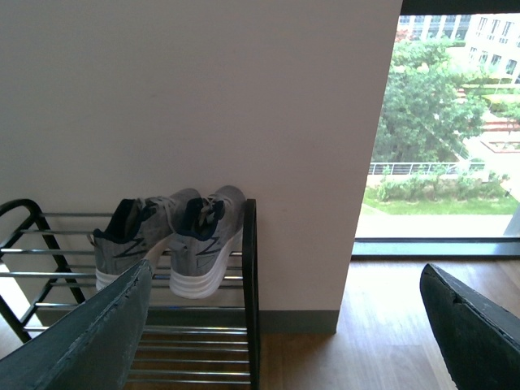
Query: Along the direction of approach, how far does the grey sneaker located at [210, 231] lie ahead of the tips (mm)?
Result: It's 320 mm.
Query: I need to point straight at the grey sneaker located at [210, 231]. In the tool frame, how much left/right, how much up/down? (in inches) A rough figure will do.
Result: It's 3 in left and 8 in down in the gripper's frame.
